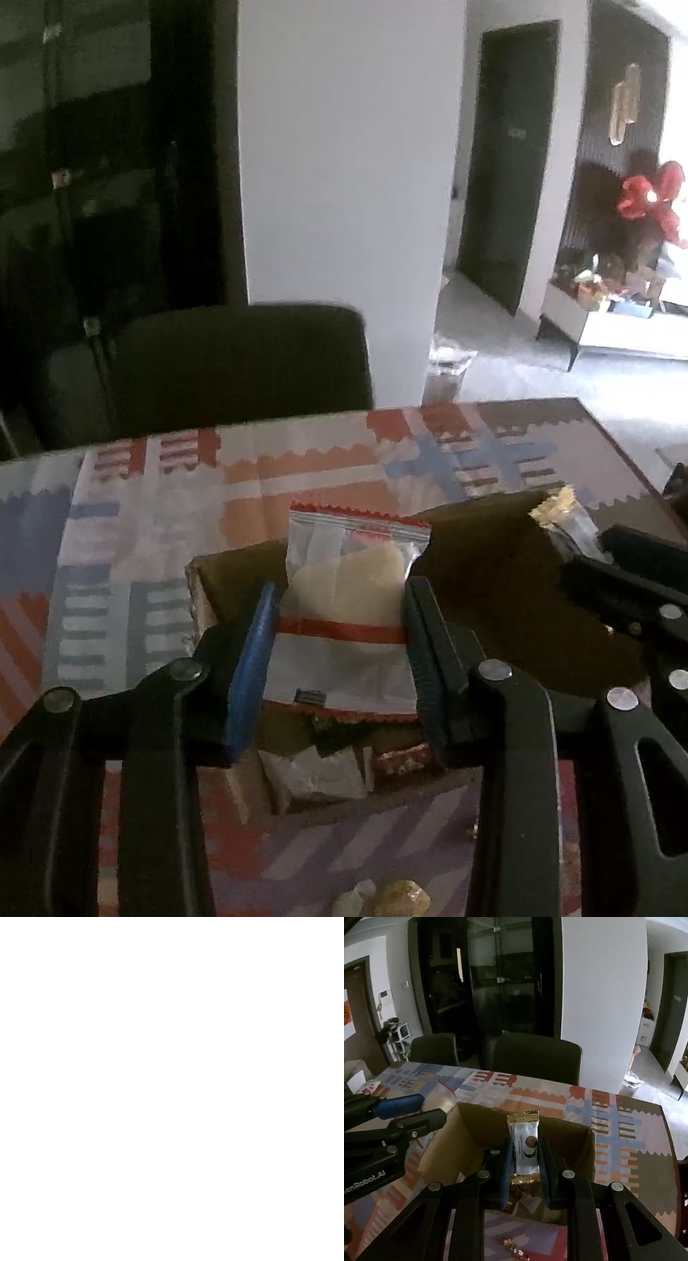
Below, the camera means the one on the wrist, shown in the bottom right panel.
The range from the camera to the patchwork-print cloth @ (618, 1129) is 37.5 centimeters.
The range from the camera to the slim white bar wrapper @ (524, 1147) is 11.3 centimeters.
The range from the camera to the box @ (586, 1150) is 21.7 centimeters.
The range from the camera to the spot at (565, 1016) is 108.2 centimeters.
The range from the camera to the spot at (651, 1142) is 31.6 centimeters.
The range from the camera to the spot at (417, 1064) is 78.0 centimeters.
